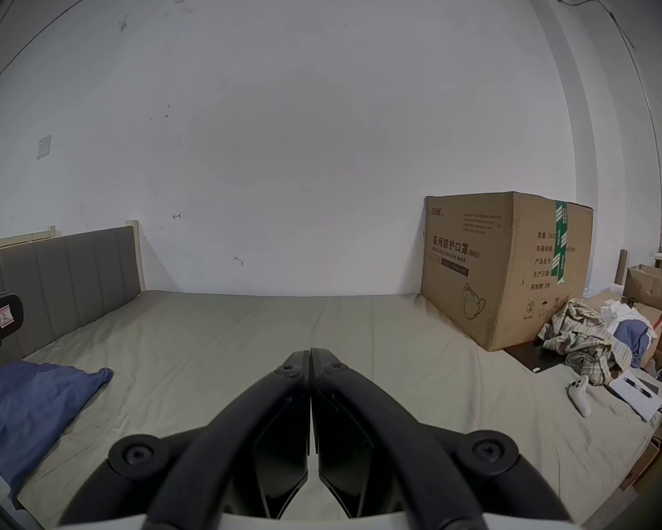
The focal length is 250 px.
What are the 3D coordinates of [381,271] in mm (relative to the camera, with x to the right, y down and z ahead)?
(249, 35, 1205)

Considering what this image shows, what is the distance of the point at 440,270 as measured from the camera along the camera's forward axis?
1032mm

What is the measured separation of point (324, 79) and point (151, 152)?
0.96 meters

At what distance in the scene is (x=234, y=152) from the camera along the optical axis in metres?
1.01

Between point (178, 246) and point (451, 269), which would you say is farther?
point (178, 246)

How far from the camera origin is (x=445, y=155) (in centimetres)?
108.4

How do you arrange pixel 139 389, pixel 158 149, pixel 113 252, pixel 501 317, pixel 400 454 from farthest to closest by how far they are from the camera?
pixel 158 149 > pixel 113 252 > pixel 501 317 > pixel 139 389 > pixel 400 454

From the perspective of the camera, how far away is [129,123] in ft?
2.97

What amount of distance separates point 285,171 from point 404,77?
2.566 feet

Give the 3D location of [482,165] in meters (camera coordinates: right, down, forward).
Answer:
(0.825, -0.513, 1.103)

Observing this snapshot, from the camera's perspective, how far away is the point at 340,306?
1.05 metres

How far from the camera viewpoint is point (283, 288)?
1179 mm

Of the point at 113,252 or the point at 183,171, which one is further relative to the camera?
the point at 183,171

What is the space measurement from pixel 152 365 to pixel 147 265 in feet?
2.65

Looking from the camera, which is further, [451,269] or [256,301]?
[256,301]

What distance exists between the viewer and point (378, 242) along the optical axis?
3.839 feet

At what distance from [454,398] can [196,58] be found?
1.76 m

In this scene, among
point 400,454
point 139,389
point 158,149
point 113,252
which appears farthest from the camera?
point 158,149

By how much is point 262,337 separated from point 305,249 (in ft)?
1.64

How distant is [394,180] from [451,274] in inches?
19.80

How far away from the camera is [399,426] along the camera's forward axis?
58mm

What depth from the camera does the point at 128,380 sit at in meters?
0.44

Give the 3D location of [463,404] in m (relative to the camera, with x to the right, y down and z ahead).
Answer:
(0.303, 0.321, 0.460)
